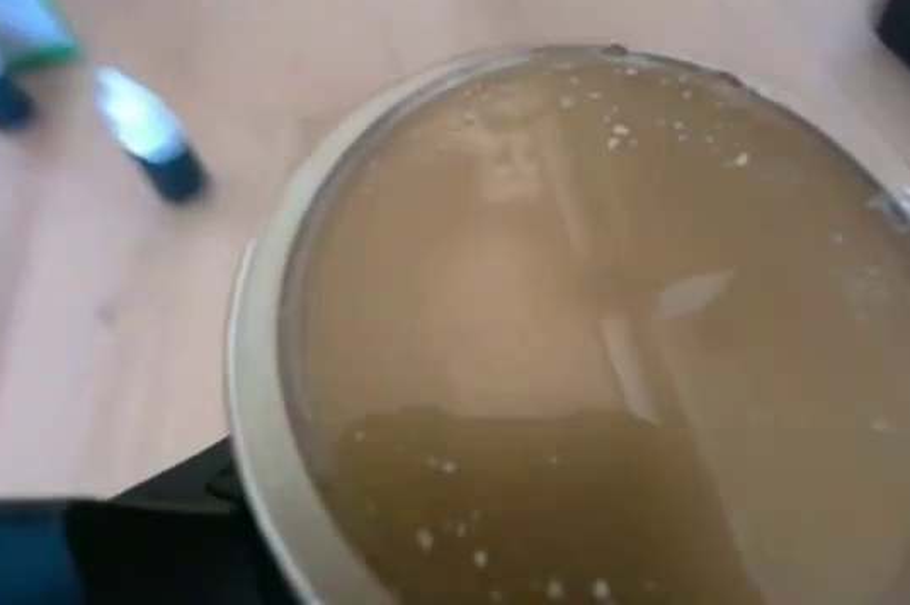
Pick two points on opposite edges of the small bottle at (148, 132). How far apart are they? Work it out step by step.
Real size ~ 1.9 cm
Endpoints: (127, 149), (172, 114)
Size in pixels = sqrt((172 - 127)**2 + (149 - 114)**2) = 57 px
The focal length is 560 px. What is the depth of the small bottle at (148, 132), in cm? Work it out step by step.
Depth = focal length * real size / size in pixels = 560 * 1.9 / 57 = 18.7 cm
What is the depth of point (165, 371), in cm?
17.0
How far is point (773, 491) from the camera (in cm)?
4.0
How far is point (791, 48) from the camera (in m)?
0.26
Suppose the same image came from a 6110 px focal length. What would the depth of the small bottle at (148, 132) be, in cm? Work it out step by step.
Depth = focal length * real size / size in pixels = 6110 * 1.9 / 57 = 203.7 cm
